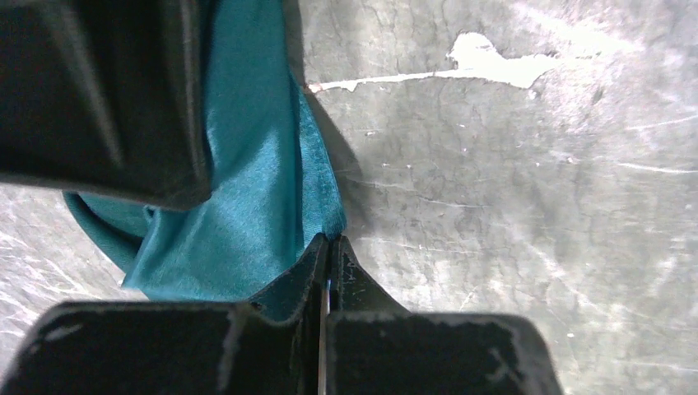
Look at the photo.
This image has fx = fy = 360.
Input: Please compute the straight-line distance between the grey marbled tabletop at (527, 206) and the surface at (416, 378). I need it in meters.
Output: 0.124 meters
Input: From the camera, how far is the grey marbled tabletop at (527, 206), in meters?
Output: 0.136 meters
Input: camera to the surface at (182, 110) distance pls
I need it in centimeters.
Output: 10.4 centimeters
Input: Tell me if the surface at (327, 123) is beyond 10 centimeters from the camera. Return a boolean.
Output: True
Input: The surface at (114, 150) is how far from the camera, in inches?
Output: 3.7 inches
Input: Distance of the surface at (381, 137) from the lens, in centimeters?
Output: 13.3 centimeters
